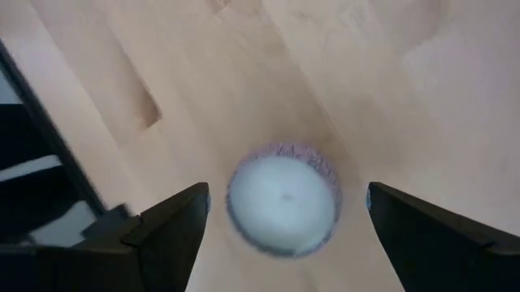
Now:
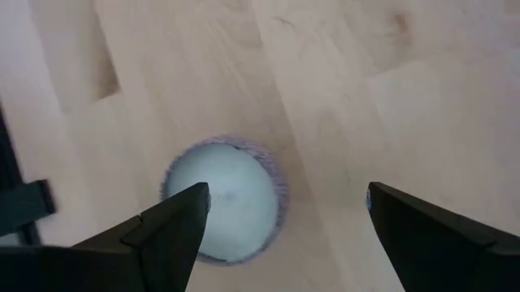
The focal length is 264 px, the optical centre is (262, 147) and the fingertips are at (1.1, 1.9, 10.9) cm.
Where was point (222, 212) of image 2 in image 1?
[281, 211]
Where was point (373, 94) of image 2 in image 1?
[409, 72]
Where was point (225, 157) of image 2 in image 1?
[278, 167]
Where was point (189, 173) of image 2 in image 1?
[246, 184]
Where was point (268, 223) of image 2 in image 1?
[327, 217]
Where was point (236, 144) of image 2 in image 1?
[287, 154]
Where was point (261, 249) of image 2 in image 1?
[323, 240]
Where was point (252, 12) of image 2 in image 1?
[267, 13]
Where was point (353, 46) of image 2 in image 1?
[380, 25]
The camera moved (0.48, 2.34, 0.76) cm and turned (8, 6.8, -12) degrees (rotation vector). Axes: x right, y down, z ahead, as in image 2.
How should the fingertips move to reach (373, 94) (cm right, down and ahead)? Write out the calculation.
Match in image 1: (409, 72)
Lens distortion: small
With the camera's turn undone = (409, 72) rotated by (-8, -6.8, 12) degrees = (375, 140)
Disparity in y = 140 − 94 = 46 px
Pixels from centre = 140 − 147 = -7 px
Depth = (focal length × move down − pixels from centre × move ahead) / disparity = (264 × 2.34 − (-7) × 0.76) / 46 = (617.76 − (-5.32)) / 46 = 623.08 / 46 = 13.5 cm
Right of the camera = (x − centre x) × depth / focal length = (373 − 262) × 13.5 / 264 = 5.7 cm
Down from the camera = (y − centre y) × depth / focal length = (94 − 147) × 13.5 / 264 = -2.7 cm
From the fingertips = (right, down, depth) − fingertips = (5.7, -2.7, 13.5) − (1.1, 1.9, 10.9) = (4.6, -4.6, 2.6) cm
Is that point where the fingertips would close? no
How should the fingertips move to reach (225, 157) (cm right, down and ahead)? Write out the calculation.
Match in image 1: (278, 167)
Lens distortion: small
With the camera's turn undone = (278, 167) rotated by (-8, -6.8, 12) degrees = (238, 204)
Disparity in y = 204 − 157 = 47 px
Pixels from centre = 204 − 147 = 57 px
Depth = (focal length × move down − pixels from centre × move ahead) / disparity = (264 × 2.34 − 57 × 0.76) / 47 = (617.76 − 43.32) / 47 = 574.44 / 47 = 12.2 cm
Right of the camera = (x − centre x) × depth / focal length = (225 − 262) × 12.2 / 264 = -1.7 cm
Down from the camera = (y − centre y) × depth / focal length = (157 − 147) × 12.2 / 264 = 0.5 cm
From the fingertips = (right, down, depth) − fingertips = (-1.7, 0.5, 12.2) − (1.1, 1.9, 10.9) = (-2.8, -1.4, 1.3) cm
Is that point where the fingertips would close? no
